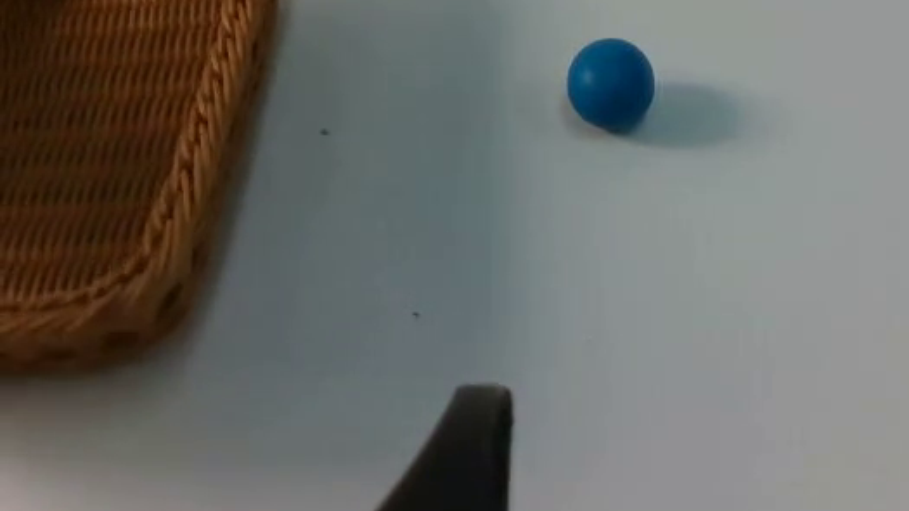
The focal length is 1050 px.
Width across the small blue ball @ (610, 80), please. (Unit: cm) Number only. 4.2
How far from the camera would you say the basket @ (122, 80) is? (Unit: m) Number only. 0.540
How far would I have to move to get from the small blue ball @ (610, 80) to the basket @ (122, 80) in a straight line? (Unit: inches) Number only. 9.9
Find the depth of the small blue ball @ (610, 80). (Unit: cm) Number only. 48.9
